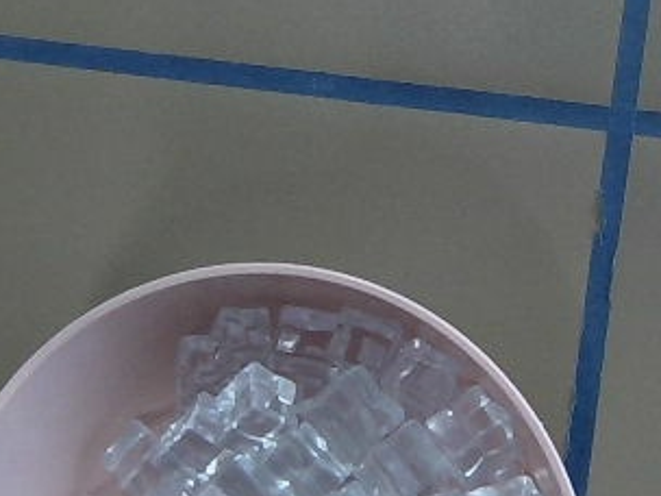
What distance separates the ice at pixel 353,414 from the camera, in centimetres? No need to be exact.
34 centimetres
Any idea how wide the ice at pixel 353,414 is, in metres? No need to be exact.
0.03 metres
